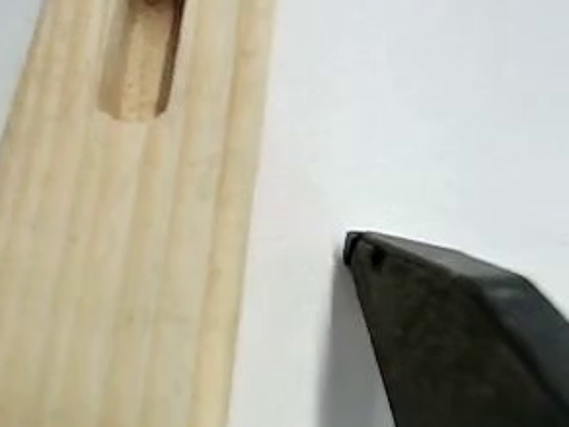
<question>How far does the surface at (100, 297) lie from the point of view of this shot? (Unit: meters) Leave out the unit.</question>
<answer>0.075</answer>
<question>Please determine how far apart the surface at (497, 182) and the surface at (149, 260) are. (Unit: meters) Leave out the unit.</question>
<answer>0.066</answer>
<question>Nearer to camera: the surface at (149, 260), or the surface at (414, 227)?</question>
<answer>surface at (149, 260)</answer>
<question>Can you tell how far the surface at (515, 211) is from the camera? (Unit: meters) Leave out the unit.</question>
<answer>0.112</answer>
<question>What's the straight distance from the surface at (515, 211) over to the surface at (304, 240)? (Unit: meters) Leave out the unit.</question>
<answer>0.036</answer>
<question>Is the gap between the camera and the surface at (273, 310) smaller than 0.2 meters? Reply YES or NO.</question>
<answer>YES.</answer>
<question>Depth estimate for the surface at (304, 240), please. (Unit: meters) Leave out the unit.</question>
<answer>0.106</answer>
